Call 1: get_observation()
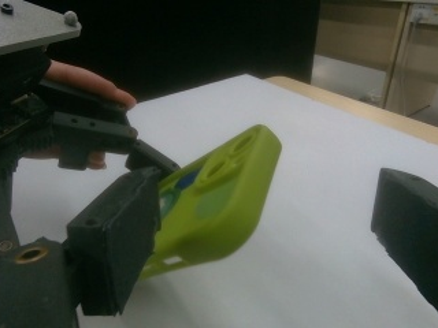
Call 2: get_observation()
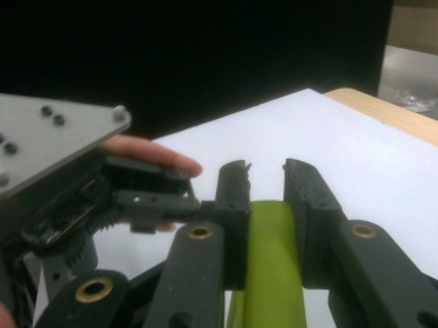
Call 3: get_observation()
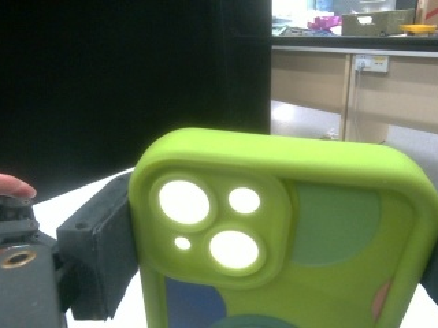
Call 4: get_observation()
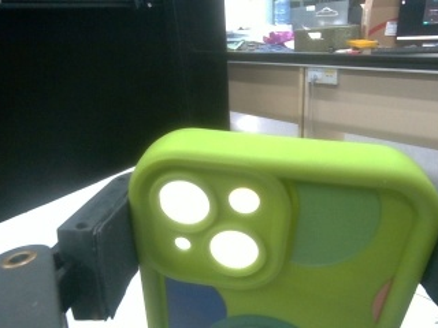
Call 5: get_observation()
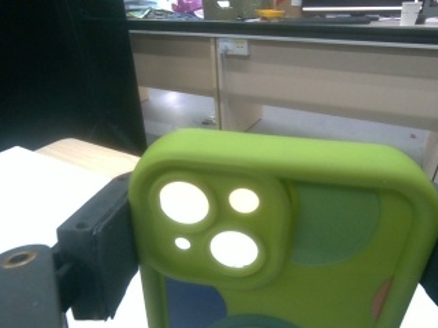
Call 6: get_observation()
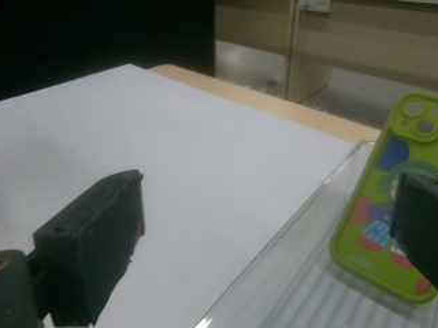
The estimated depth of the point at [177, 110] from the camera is 46.9 centimeters.
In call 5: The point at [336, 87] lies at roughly 142.1 centimeters from the camera.
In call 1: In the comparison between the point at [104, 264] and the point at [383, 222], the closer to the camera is the point at [104, 264].
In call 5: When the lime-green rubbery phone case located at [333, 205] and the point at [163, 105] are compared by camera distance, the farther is the point at [163, 105].
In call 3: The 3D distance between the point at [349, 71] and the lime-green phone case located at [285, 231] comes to 172.1 centimeters.
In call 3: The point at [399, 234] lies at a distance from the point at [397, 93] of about 165.2 centimeters.
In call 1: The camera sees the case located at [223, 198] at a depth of 11.0 centimeters.
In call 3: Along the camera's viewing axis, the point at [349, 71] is 156.2 centimeters out.
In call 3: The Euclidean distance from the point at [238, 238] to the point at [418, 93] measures 164.0 centimeters.
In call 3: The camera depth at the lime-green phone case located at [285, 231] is 7.3 centimeters.
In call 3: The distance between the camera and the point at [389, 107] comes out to 149.4 centimeters.
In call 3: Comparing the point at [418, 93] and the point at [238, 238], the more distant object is the point at [418, 93].
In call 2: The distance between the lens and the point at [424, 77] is 203.9 centimeters.
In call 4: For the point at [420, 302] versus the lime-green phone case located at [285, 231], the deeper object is the point at [420, 302].
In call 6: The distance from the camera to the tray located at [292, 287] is 22.1 centimeters.
